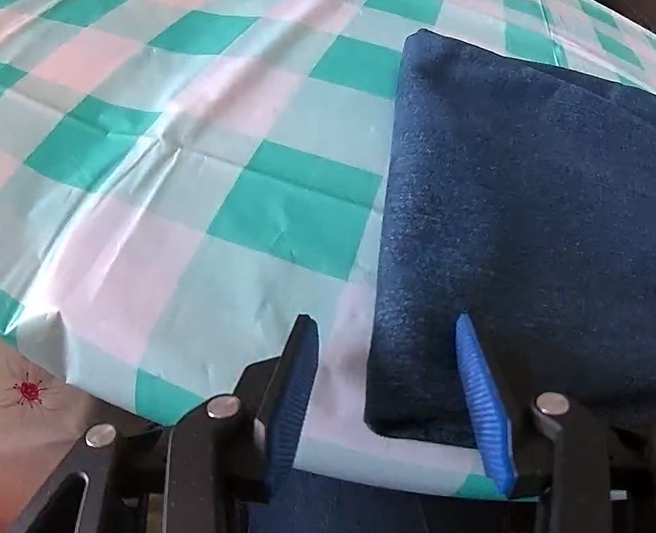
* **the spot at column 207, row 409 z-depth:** 0.075 m
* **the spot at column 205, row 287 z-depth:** 0.140 m
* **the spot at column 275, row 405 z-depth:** 0.078 m
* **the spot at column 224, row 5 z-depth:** 0.247 m
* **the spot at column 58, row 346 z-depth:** 0.124 m
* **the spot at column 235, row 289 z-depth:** 0.141 m
